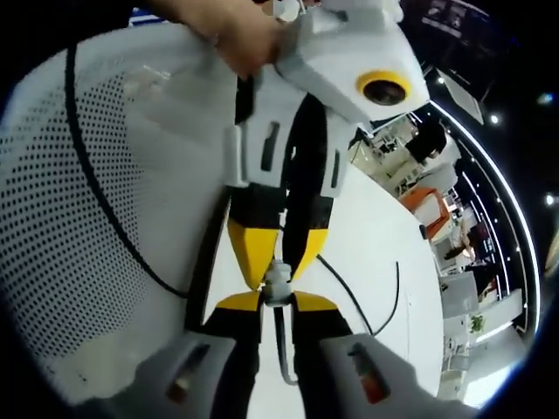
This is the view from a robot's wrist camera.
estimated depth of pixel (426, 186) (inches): 70.9
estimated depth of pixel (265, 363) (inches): 7.2
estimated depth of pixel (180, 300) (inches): 7.0
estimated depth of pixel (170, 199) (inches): 9.1
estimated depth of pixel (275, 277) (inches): 4.5
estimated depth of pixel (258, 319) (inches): 3.1
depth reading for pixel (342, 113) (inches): 3.9
